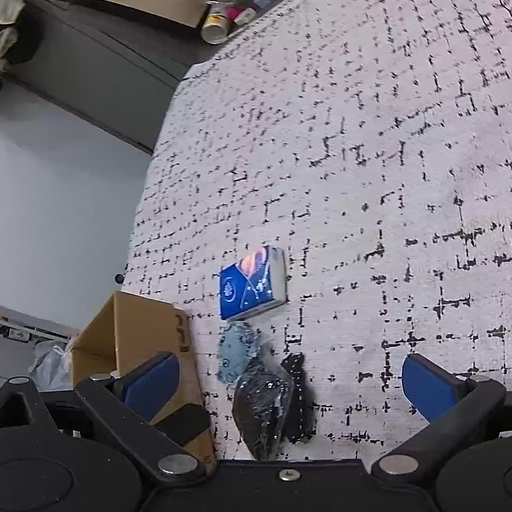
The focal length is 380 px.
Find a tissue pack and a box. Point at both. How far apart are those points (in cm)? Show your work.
Tissue pack: pixel (251, 284), depth ≈ 32.5 cm
Box: pixel (138, 332), depth ≈ 35.5 cm
Gap in the image plane ≈ 13.0 cm
Depth gap = 35.5 − 32.5 = 3.0 cm
Distance = √(gap in the image plane² + depth gap²) = √(13.0² + 3.0²) = 13.3 cm
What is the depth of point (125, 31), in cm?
69.4
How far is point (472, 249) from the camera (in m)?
0.21
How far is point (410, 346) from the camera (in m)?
0.23
